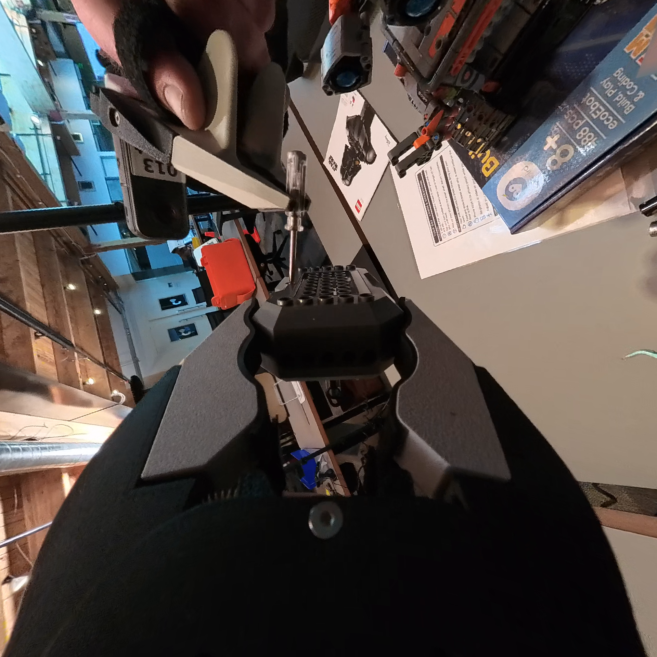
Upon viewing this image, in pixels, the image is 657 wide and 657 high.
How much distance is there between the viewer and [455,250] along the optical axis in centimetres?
43.9

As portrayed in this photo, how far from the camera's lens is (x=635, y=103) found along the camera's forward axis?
20.9 centimetres

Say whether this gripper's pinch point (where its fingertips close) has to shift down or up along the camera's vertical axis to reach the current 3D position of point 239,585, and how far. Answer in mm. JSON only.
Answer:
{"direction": "down", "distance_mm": 54}

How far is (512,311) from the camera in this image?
39.0cm

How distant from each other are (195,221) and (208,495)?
5.605m

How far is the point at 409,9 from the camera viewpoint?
0.167 meters

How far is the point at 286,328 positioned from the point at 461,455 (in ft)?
0.220

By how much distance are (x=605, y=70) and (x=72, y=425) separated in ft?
16.110

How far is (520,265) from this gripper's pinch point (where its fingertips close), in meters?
0.336

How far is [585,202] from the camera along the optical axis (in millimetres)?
292

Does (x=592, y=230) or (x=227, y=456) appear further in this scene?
(x=592, y=230)

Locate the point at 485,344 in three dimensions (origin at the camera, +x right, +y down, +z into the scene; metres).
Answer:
(0.251, 0.025, 0.441)

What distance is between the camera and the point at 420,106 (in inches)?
9.80

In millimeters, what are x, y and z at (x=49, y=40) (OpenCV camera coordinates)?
(-4842, -4990, 4783)

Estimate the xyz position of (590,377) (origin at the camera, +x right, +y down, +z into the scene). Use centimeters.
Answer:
(31.5, 5.9, 33.2)

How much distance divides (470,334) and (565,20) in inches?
13.87

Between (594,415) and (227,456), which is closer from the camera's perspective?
(227,456)

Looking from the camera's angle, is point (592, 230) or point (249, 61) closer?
point (249, 61)

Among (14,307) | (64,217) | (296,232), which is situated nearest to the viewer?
(296,232)

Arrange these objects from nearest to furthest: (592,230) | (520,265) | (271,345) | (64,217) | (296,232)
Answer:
(271,345) → (296,232) → (592,230) → (520,265) → (64,217)

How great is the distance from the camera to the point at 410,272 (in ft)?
1.762

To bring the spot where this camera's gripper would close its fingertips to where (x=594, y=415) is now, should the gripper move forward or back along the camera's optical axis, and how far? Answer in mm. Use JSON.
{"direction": "forward", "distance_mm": 186}

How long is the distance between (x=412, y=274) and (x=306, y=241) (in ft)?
7.435

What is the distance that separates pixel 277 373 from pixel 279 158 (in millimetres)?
120

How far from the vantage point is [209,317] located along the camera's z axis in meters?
3.799

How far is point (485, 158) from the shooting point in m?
0.311

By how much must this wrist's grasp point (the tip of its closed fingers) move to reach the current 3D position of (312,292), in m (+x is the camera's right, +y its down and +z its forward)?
(-0.007, -0.001, -0.029)
